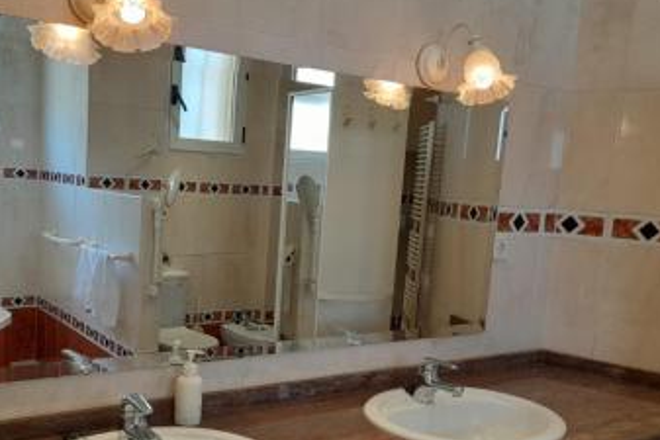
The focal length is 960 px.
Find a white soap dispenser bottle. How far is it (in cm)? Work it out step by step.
Location: (188, 392)
Edges: (187, 425), (190, 349)
Apparent span = √((190 - 187)² + (425 - 349)²) = 76 px
Actual span ≈ 16.4 cm
Distance from the camera = focal length × actual span / apparent span = 960 × 16.4 / 76 = 207.2 cm
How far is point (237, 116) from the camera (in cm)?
219.1
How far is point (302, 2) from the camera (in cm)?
223.0
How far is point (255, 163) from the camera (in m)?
2.23
